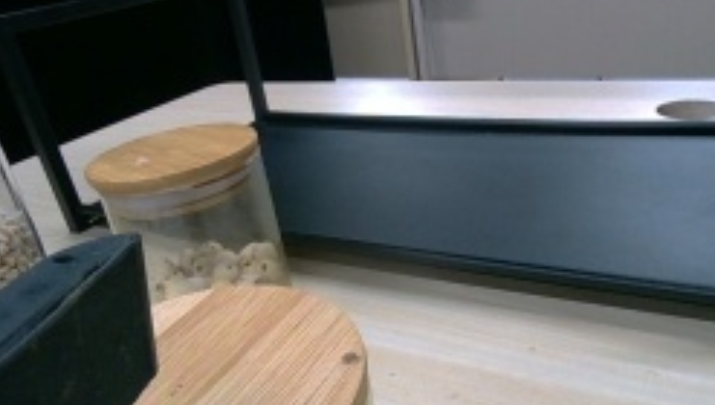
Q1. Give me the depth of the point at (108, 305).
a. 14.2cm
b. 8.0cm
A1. b.

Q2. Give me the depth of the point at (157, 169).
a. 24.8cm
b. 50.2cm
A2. a.

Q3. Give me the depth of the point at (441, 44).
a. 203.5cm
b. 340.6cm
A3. a.

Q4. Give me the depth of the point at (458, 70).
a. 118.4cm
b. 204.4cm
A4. b.

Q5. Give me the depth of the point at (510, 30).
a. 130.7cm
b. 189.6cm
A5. b.

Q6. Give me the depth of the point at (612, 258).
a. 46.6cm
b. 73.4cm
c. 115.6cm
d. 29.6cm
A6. d.

